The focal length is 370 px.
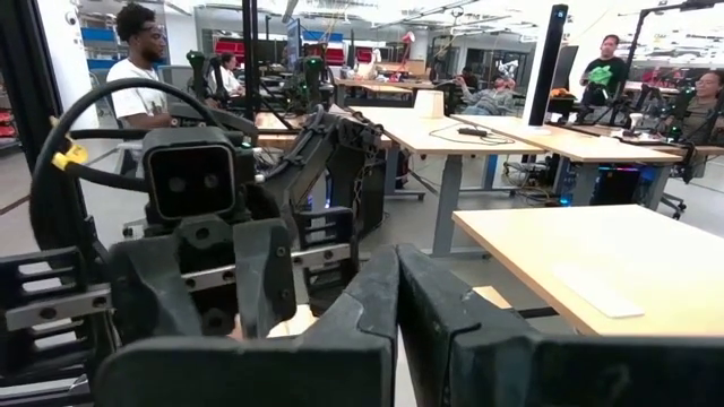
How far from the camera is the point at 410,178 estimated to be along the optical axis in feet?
12.067

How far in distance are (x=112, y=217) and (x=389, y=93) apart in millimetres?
2458

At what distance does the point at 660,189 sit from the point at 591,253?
2246 millimetres

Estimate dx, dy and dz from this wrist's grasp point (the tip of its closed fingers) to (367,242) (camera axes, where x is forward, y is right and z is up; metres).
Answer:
(2.297, 0.031, -0.265)

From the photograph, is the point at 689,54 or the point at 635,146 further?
the point at 689,54

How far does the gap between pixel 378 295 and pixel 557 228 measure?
1.143 metres

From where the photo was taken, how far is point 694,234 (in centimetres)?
106.4

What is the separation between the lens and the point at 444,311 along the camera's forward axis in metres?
0.067

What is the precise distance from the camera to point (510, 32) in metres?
4.299

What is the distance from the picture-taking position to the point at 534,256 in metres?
0.900

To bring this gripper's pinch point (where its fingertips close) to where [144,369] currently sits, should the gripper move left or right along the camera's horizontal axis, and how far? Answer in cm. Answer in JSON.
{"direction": "left", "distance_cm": 3.1}

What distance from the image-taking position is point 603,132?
281.9 cm

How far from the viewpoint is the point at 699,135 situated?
8.468ft

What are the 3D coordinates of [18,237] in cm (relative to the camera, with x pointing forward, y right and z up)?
(214.0, -200.7, -23.0)

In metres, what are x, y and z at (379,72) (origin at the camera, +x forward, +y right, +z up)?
(4.063, 0.208, 1.396)

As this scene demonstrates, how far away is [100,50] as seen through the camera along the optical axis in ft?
13.285

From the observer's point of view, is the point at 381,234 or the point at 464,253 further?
the point at 381,234

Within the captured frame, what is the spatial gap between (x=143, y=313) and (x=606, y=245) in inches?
43.27

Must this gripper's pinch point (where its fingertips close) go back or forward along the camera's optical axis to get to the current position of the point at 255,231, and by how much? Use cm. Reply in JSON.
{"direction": "forward", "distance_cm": 8.1}

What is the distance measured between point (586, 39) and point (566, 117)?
0.780 metres

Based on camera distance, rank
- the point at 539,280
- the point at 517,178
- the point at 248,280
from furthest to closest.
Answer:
the point at 517,178
the point at 539,280
the point at 248,280

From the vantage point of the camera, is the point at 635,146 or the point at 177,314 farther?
the point at 635,146

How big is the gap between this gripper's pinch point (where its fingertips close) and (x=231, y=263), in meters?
0.122

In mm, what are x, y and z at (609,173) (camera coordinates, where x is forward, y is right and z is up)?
(2612, 1779, 182)

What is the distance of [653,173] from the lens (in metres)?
2.567

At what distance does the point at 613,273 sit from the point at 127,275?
3.159ft

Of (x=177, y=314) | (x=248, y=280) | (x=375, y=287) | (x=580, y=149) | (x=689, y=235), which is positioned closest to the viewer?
(x=375, y=287)
